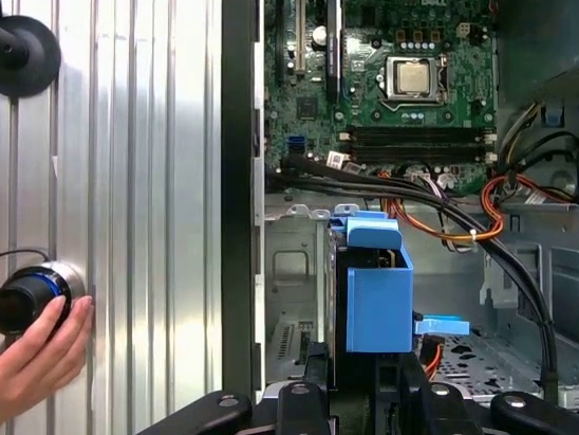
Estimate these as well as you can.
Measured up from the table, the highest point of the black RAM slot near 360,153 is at 2.1 cm.
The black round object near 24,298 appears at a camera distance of 37.7 cm.
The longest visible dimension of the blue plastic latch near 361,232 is 1.6 cm.
